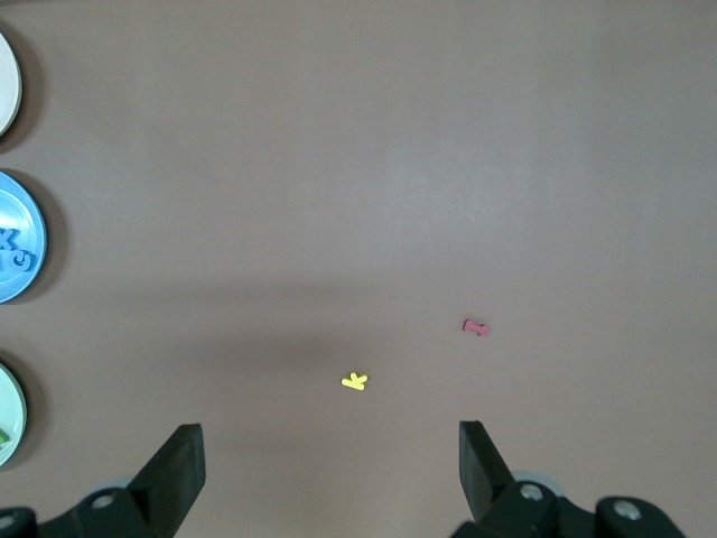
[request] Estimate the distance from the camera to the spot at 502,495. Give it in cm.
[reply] 10.7 cm
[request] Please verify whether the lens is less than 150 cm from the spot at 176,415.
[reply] yep
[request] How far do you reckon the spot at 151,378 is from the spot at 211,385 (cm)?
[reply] 9.0 cm
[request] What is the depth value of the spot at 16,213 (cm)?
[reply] 61.5 cm
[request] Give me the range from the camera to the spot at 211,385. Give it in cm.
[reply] 63.9 cm
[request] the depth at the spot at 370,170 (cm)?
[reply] 60.2 cm
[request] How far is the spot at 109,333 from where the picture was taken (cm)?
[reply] 63.8 cm
